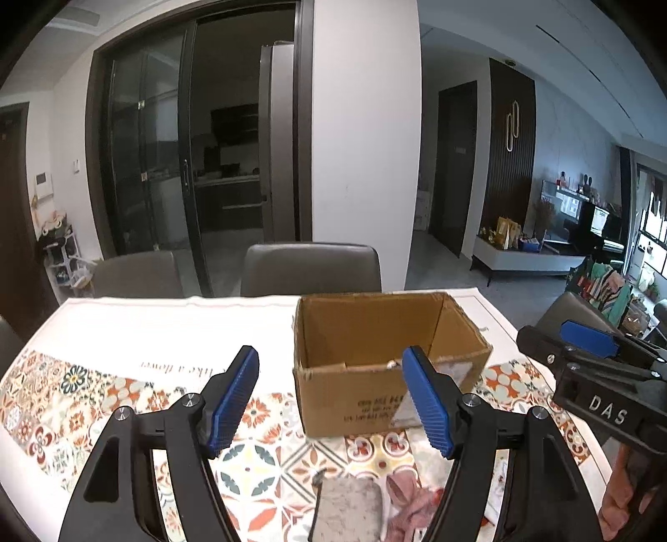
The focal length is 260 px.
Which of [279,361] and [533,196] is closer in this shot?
[279,361]

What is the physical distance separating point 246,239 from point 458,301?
111.34 inches

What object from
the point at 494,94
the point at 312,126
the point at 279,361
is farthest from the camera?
the point at 494,94

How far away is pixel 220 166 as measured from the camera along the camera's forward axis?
305.6 centimetres

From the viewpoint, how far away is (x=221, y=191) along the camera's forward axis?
2999 mm

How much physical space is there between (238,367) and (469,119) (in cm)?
311.0

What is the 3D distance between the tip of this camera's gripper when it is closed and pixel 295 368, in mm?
132

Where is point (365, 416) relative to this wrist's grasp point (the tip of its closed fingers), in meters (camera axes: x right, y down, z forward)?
(0.044, 0.129, 0.156)

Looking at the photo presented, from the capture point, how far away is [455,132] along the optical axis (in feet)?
7.937

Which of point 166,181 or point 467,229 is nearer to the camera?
point 166,181

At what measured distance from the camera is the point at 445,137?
266.4cm

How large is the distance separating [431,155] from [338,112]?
255.5 centimetres

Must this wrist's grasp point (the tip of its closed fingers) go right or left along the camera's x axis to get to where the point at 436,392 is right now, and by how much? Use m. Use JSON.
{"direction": "right", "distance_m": 0.039}

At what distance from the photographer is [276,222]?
1.556m

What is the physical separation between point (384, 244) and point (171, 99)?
5.241ft

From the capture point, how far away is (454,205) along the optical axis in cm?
273.2

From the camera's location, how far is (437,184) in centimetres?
307.5

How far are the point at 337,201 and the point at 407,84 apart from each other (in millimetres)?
786

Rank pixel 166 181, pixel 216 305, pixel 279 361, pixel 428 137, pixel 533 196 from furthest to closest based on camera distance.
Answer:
pixel 428 137 > pixel 533 196 > pixel 166 181 > pixel 216 305 > pixel 279 361

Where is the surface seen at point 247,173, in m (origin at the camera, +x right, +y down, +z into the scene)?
(-1.117, -1.489, 3.102)

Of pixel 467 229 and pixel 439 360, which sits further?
pixel 467 229

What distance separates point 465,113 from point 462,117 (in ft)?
0.223

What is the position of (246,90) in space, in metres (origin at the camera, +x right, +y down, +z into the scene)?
(-1.075, -2.464, 2.458)

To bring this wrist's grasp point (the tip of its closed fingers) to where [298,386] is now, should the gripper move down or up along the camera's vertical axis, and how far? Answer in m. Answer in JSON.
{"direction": "down", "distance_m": 0.073}

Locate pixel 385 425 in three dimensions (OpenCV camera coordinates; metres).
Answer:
(0.075, 0.192, 0.304)

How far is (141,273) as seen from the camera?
0.622m

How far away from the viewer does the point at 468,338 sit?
30.7 centimetres
